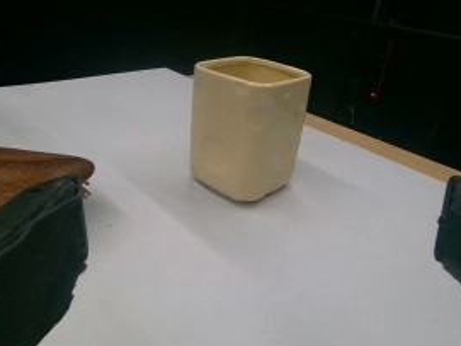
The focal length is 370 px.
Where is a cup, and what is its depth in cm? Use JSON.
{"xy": [250, 91], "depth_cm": 27.2}
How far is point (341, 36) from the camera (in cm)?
156.5
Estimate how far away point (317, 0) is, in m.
1.485
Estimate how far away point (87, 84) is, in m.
0.585
